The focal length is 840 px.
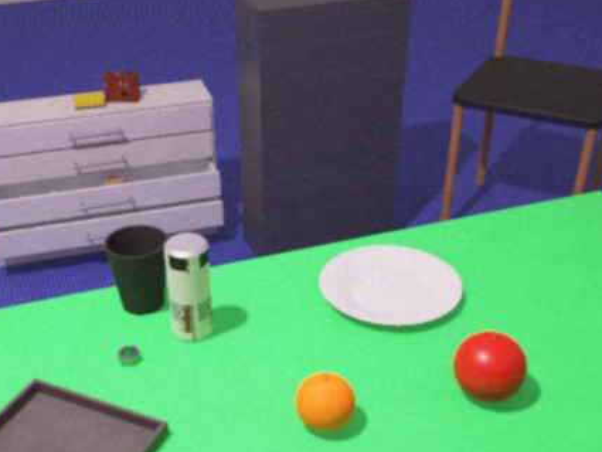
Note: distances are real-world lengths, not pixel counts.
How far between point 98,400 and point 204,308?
0.18 meters

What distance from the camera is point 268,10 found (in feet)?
7.11

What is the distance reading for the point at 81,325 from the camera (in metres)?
1.08

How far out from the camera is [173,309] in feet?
3.40

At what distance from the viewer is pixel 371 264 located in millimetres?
1203

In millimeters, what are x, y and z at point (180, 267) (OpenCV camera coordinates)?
(-144, 49, 994)

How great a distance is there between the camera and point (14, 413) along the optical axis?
93.0cm

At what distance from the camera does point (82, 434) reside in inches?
35.57

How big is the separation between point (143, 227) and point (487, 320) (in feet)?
1.54

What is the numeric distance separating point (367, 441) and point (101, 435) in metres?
0.29

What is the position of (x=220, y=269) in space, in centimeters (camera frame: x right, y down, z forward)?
(-11.6, 6.3, 120.1)

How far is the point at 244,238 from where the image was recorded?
2703 millimetres

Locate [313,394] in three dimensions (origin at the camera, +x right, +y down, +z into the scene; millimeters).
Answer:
(14, 181, 888)

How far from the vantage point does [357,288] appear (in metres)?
1.16

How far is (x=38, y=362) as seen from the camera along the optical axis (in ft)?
3.33
